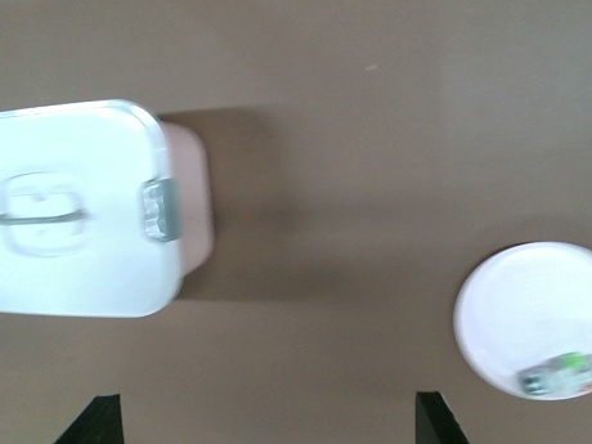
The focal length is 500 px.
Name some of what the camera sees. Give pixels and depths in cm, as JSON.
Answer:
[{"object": "pink plate", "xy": [548, 304], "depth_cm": 55.7}]

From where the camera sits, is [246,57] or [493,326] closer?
[493,326]

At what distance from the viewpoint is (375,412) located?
648 millimetres

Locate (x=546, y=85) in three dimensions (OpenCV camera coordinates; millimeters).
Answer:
(270, -147, 530)

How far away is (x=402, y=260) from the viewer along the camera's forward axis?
23.87 inches

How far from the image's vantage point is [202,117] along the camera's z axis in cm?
65.7

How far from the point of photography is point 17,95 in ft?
2.432

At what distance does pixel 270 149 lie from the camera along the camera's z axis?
63.5 cm

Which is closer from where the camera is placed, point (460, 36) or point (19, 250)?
point (460, 36)

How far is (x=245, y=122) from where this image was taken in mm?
640

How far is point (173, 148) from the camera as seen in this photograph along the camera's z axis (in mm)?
555

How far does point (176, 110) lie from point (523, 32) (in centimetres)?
42.9

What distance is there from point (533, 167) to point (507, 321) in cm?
17.8

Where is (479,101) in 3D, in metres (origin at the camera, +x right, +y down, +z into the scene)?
(0.205, -0.135, 0.552)

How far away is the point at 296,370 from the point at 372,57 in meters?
0.413

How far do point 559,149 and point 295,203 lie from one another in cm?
31.0

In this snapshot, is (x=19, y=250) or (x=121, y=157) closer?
(x=121, y=157)

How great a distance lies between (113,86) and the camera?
690 mm
